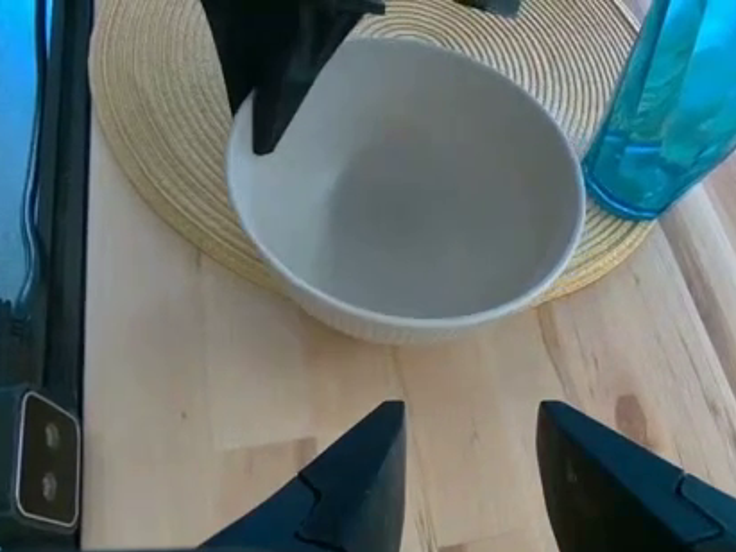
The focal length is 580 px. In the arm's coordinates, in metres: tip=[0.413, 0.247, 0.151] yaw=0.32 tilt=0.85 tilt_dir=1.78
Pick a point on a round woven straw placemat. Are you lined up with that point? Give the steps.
Round woven straw placemat: pixel (559, 47)
Where the gripper would land, going straight down: (402, 535)
Offset right in the picture ~ 0.103 m
Offset up in the picture ~ 0.321 m
Picture right, in the arm's axes = (cos(yaw), sin(yaw)) = (cos(0.32), sin(0.32)) = (0.949, 0.315)
Picture up, in the arm's axes = (-sin(yaw), cos(yaw)) = (-0.315, 0.949)
Move = offset right * picture right + offset up * picture up = 0.103 * (0.949, 0.315) + 0.321 * (-0.315, 0.949) = (-0.003, 0.337) m
Goal = tip + move = (0.413, 0.247) + (-0.003, 0.337) = (0.410, 0.584) m
Distance to move = sqrt((-0.003)**2 + 0.337**2) = 0.337 m
Lined up (within 0.02 m)? 0.337 >= 0.02, so no
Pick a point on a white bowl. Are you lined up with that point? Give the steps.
White bowl: pixel (410, 199)
Where the gripper would land, going straight down: (402, 535)
Offset right in the picture ~ -0.001 m
Offset up in the picture ~ 0.160 m
Picture right, in the arm's axes = (cos(yaw), sin(yaw)) = (cos(0.32), sin(0.32)) = (0.949, 0.315)
Picture up, in the arm's axes = (-sin(yaw), cos(yaw)) = (-0.315, 0.949)
Move = offset right * picture right + offset up * picture up = -0.001 * (0.949, 0.315) + 0.160 * (-0.315, 0.949) = (-0.051, 0.152) m
Goal = tip + move = (0.413, 0.247) + (-0.051, 0.152) = (0.362, 0.399) m
Distance to move = sqrt((-0.051)**2 + 0.152**2) = 0.160 m
Lined up (within 0.02 m)? 0.160 >= 0.02, so no
